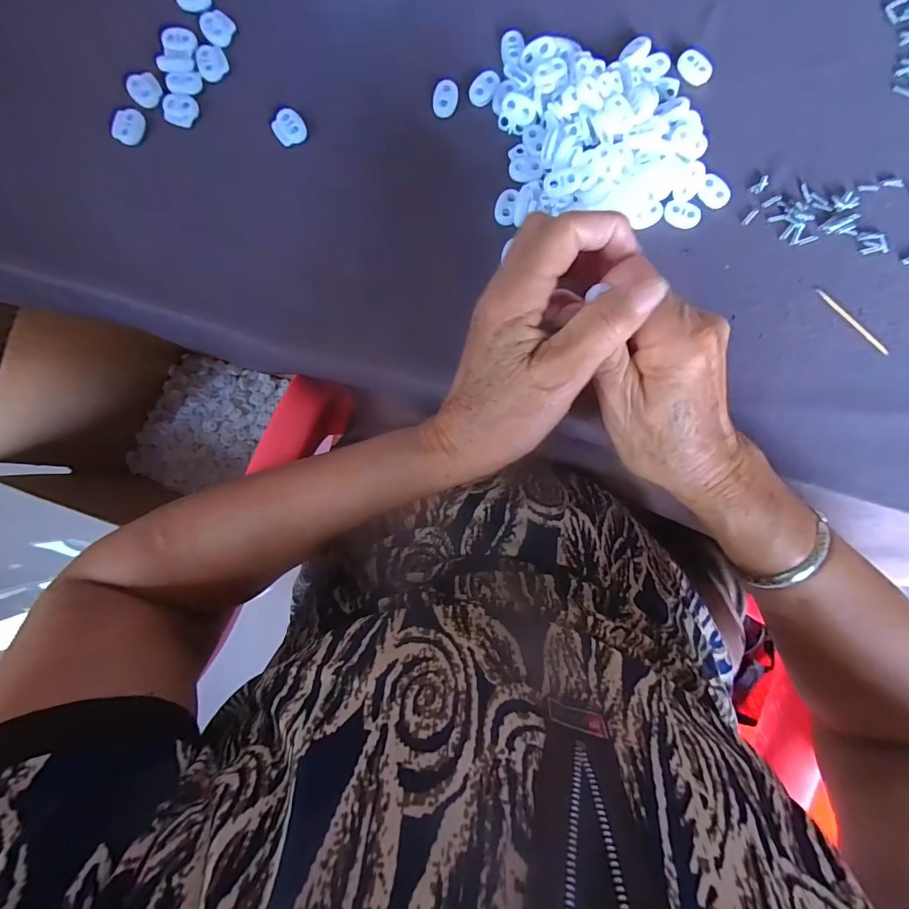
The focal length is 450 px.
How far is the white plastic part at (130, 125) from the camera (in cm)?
29.7
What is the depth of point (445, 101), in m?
0.290
